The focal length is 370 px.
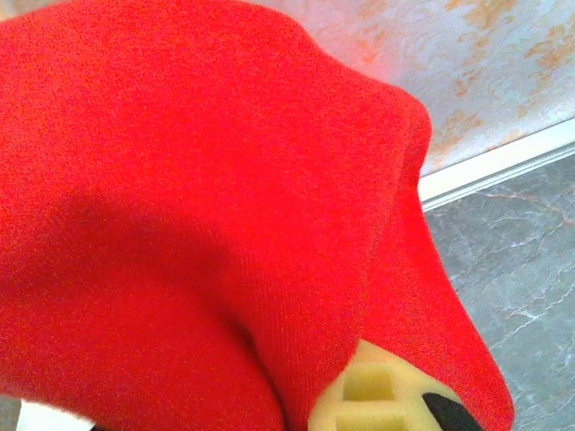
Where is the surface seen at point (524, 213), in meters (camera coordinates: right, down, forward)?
(0.191, -0.002, 0.295)

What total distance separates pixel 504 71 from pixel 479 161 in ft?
0.299

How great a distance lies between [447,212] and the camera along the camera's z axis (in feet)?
1.000

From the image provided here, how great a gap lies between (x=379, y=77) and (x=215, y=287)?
18.2cm

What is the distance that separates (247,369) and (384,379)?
1.00 inches

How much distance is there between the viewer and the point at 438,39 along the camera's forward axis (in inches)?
7.98

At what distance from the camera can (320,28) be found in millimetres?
171

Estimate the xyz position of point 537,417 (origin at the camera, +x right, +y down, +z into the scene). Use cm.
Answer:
(16.3, 13.1, 23.9)

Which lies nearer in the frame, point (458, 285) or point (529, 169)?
point (458, 285)

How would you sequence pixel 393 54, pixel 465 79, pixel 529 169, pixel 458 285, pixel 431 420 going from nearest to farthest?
pixel 431 420 → pixel 393 54 → pixel 465 79 → pixel 458 285 → pixel 529 169

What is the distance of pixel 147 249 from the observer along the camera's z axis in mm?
72

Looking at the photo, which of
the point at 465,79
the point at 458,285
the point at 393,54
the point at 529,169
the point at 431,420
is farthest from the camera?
the point at 529,169

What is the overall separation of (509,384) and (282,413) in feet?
0.824

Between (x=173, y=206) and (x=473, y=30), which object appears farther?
(x=473, y=30)

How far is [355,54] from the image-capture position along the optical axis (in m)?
0.192

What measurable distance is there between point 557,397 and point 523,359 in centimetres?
2.7

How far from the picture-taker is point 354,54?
7.56 inches

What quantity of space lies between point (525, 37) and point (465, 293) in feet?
0.579

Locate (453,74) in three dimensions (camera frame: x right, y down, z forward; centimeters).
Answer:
(10.6, -8.9, 23.3)

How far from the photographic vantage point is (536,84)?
274 millimetres

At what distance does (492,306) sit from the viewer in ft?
0.885

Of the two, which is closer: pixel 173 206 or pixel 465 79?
pixel 173 206

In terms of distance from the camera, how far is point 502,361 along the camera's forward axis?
25.4 cm
